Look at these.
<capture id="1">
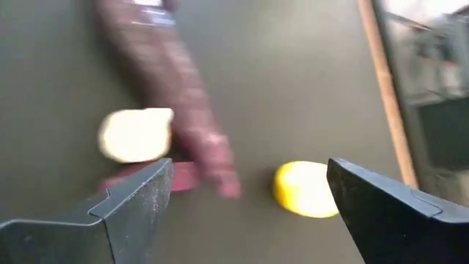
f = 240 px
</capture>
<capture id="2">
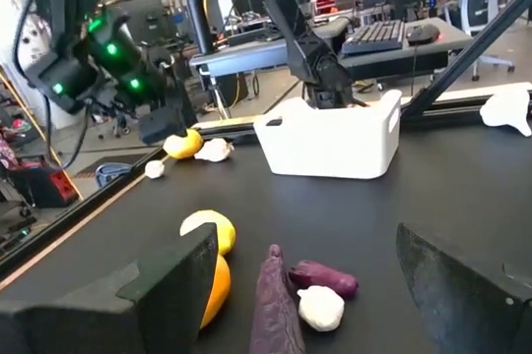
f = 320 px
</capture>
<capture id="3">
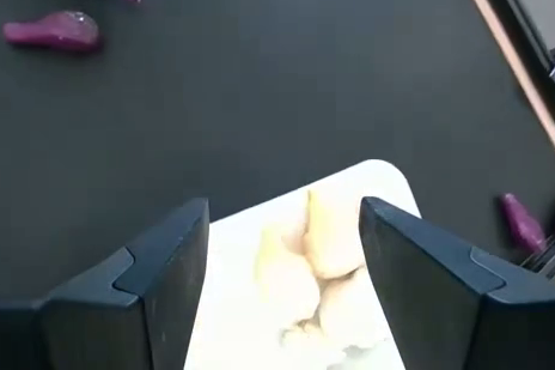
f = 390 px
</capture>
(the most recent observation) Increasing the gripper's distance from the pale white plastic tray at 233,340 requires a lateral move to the right.
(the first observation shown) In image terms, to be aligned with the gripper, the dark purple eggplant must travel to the right.
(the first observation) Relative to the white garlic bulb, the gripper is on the right.
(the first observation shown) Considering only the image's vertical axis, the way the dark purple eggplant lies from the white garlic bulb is up.
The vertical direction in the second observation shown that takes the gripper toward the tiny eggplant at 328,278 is down.
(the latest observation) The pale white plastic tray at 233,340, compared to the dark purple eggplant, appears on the right side in the image.
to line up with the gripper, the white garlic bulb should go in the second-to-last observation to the left.
